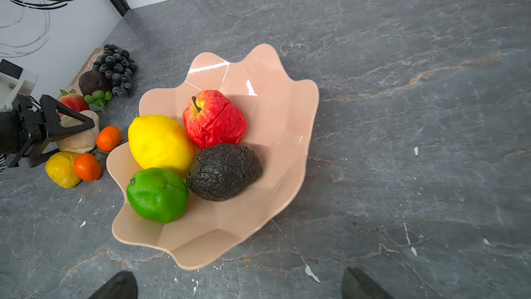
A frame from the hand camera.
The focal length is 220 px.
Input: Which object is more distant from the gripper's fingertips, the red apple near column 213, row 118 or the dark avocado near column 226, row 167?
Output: The red apple.
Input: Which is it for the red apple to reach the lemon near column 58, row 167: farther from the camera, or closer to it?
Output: Farther.
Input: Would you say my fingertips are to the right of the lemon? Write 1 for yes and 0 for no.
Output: 1
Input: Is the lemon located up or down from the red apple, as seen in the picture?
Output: Down.
